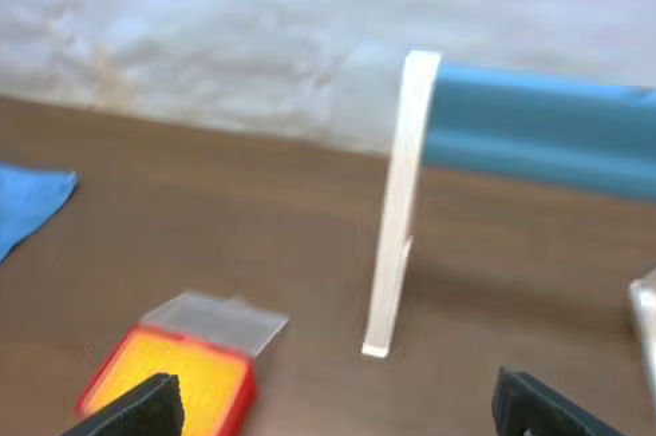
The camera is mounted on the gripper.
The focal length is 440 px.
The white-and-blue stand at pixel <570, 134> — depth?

The white-and-blue stand at pixel <570, 134> lies at roughly 29.7 cm from the camera.

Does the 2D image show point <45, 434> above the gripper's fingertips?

No.

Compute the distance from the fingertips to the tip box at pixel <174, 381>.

The straight-line distance between the gripper tips and the tip box at pixel <174, 381> is 3.7 cm.

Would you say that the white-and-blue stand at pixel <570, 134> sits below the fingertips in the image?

No.

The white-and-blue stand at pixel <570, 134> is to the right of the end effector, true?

Yes

